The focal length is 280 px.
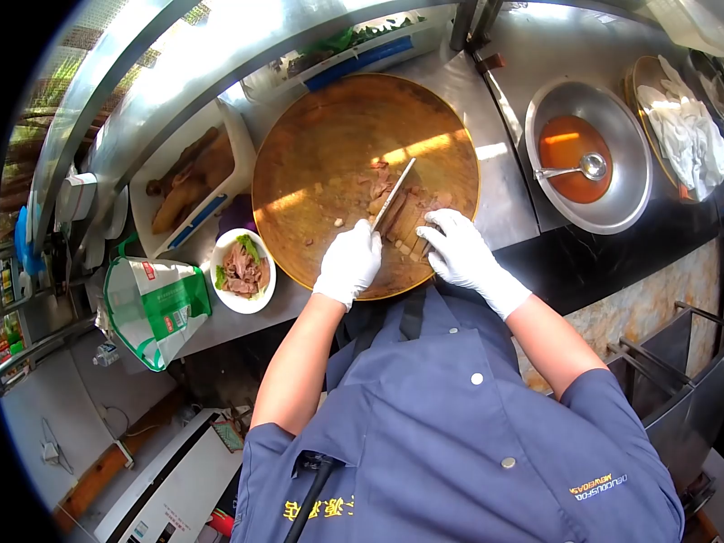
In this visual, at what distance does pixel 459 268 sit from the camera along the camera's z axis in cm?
44.0

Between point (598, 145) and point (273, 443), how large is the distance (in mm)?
885

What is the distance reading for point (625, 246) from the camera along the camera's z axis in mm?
1071

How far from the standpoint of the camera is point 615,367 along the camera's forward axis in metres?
1.074

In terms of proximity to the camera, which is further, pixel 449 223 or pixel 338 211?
pixel 338 211

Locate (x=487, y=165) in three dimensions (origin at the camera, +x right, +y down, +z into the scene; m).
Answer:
(0.270, -0.241, 0.546)

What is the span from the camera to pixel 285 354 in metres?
0.359

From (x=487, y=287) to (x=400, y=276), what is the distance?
17.4 cm

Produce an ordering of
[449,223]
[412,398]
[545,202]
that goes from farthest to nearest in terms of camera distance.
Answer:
[545,202]
[449,223]
[412,398]

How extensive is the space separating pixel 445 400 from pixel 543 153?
577mm

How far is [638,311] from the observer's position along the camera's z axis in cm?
113.6

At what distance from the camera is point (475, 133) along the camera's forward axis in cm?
53.9

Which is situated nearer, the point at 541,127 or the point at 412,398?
the point at 412,398

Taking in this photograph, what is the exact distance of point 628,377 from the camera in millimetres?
1043

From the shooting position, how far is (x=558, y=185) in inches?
20.97

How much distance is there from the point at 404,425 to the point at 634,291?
189.2 cm

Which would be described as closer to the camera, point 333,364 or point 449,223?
point 449,223

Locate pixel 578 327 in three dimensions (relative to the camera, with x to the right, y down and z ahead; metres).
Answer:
(1.225, 0.317, 1.218)

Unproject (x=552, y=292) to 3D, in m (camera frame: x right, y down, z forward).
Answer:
(1.026, 0.107, 1.258)

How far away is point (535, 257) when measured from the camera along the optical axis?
4.167ft

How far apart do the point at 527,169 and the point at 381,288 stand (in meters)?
0.426

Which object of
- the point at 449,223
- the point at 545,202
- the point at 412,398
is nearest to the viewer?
the point at 412,398

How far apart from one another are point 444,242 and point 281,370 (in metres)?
0.320
